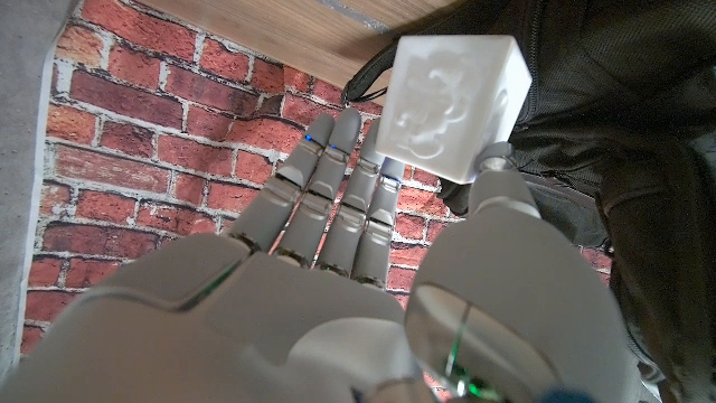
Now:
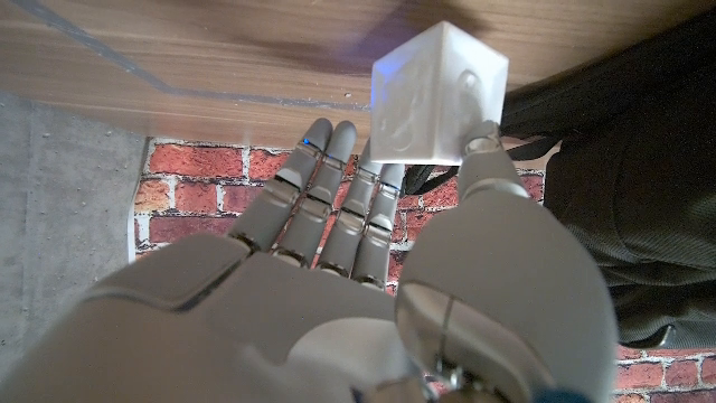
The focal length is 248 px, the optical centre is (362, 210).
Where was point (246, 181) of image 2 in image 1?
[196, 69]
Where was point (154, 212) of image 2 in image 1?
[81, 65]
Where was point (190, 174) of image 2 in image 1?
[132, 40]
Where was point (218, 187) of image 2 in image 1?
[163, 64]
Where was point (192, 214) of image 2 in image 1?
[127, 84]
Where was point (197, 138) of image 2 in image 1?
[147, 0]
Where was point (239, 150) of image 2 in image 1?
[194, 33]
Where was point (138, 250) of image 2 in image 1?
[53, 100]
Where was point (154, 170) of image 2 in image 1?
[88, 18]
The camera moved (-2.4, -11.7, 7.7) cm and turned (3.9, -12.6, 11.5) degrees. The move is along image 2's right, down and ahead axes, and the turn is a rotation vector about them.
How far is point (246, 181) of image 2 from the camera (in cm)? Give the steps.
Same point in image 1: (196, 69)
Lens distortion: small, but non-square pixels can throw off triangulation
Estimated depth ≈ 52.4 cm
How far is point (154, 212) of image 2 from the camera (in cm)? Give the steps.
Same point in image 1: (81, 65)
Lens distortion: small, but non-square pixels can throw off triangulation
Estimated depth ≈ 49.4 cm
